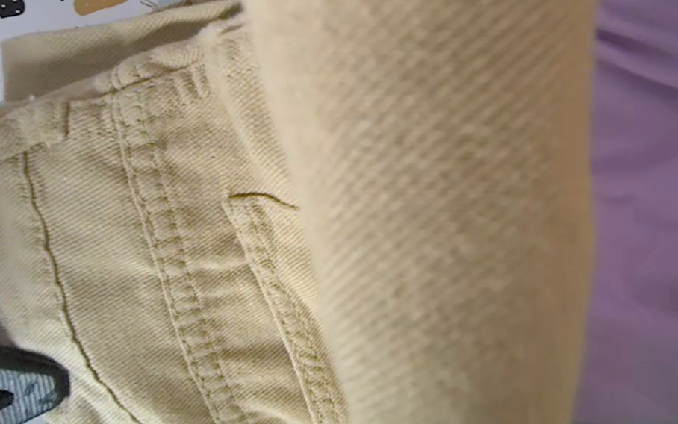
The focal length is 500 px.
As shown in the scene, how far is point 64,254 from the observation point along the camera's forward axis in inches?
8.37

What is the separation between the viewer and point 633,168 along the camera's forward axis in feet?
0.69

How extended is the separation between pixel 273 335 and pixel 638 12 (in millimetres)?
190

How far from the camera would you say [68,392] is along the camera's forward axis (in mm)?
225

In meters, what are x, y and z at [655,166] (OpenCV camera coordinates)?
(0.143, -0.018, 0.200)

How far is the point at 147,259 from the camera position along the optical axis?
206 mm

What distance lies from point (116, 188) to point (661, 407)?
227 mm

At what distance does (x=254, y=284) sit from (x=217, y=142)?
5.0 centimetres

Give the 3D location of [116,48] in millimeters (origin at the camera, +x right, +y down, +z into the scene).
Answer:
(-79, -58, 207)

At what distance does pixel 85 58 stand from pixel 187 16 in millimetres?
50

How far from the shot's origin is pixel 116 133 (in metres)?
0.20

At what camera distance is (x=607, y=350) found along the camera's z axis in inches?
8.00

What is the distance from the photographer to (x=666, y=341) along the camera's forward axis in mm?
186

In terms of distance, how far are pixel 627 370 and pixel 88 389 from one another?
0.21 metres

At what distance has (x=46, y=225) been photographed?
0.21 m

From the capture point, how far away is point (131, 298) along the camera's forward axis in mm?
211

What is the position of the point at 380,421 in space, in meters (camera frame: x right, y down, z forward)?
(0.006, 0.026, 0.070)

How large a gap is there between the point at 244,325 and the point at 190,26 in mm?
103
